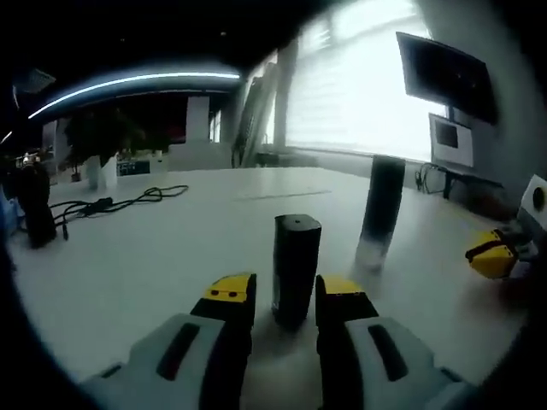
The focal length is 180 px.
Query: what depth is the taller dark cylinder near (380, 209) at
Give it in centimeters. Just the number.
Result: 16.1
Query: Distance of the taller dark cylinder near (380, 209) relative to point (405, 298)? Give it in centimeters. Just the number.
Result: 9.4
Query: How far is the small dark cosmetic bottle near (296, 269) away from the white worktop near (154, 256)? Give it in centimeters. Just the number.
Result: 17.9
